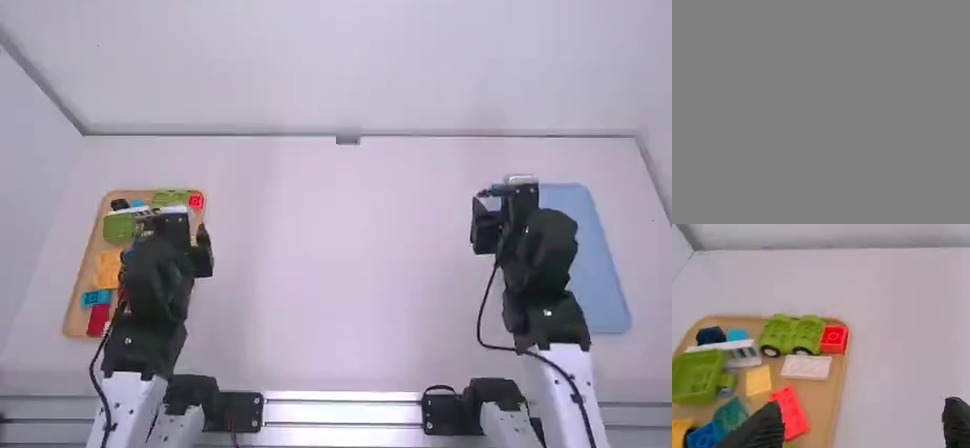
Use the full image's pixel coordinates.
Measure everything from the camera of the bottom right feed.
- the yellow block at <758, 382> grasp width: 33 mm
